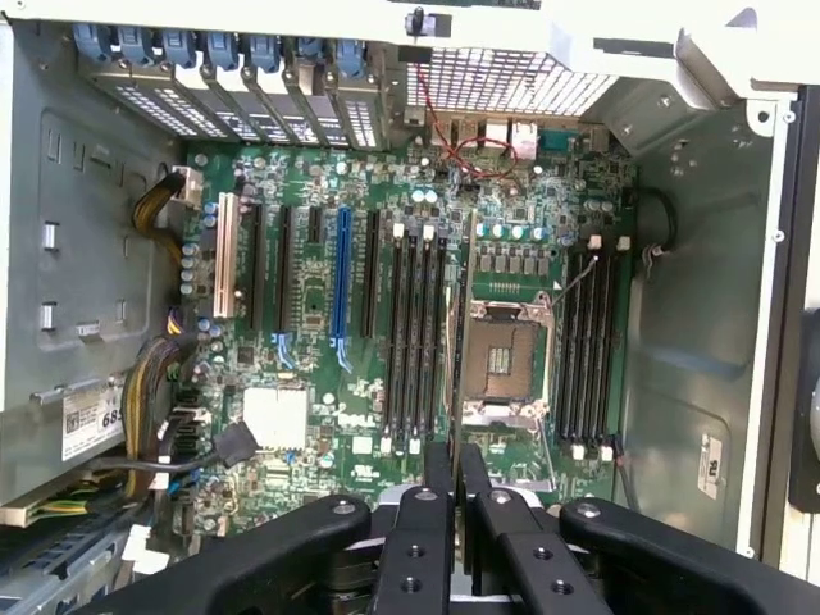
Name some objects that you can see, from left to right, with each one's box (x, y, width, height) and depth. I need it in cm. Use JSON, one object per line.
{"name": "blue plastic clip", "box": [73, 23, 40, 40], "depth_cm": 23.0}
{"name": "blue plastic clip", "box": [117, 26, 39, 39], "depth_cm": 23.0}
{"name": "yellow black cable bundle", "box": [132, 173, 54, 92], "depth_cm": 28.7}
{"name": "blue plastic clip", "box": [163, 29, 33, 39], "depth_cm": 23.1}
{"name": "green motherboard", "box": [181, 140, 453, 396], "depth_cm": 35.9}
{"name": "blue plastic clip", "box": [206, 32, 34, 38], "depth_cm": 23.2}
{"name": "black RAM slot", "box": [249, 204, 19, 127], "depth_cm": 34.9}
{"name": "blue plastic clip", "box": [250, 35, 31, 38], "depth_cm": 23.3}
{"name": "black RAM slot", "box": [274, 206, 19, 127], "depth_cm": 35.3}
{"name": "black RAM slot", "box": [308, 205, 15, 38], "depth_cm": 34.9}
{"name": "blue expansion slot", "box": [329, 206, 23, 166], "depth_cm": 35.3}
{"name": "black RAM slot", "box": [361, 210, 20, 128], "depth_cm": 35.3}
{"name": "black RAM slot", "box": [383, 238, 21, 196], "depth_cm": 35.9}
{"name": "black RAM slot", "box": [398, 236, 21, 206], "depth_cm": 35.9}
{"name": "black RAM slot", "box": [423, 238, 24, 199], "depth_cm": 35.9}
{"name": "metal CPU socket", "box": [465, 320, 73, 80], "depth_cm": 36.1}
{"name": "black RAM slot", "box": [556, 254, 24, 185], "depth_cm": 35.8}
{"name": "black RAM slot", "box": [584, 252, 25, 194], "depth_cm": 35.7}
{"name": "black RAM slot", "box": [597, 254, 22, 184], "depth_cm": 35.8}

